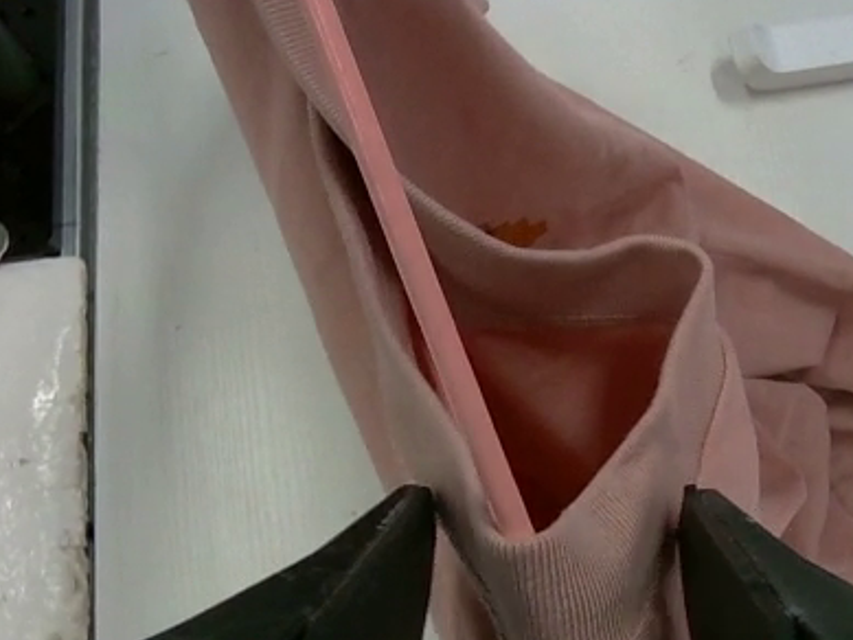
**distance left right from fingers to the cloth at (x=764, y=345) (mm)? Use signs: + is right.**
95

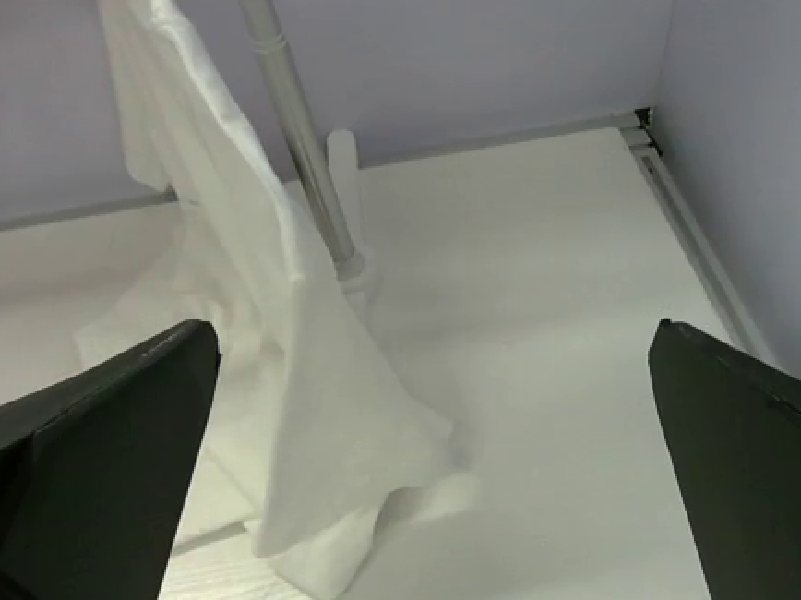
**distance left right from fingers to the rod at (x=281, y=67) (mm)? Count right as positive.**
-99

